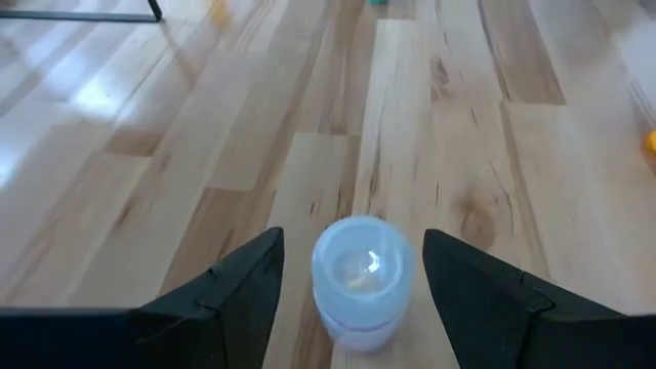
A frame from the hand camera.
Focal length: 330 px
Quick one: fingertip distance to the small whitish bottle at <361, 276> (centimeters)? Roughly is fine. 1
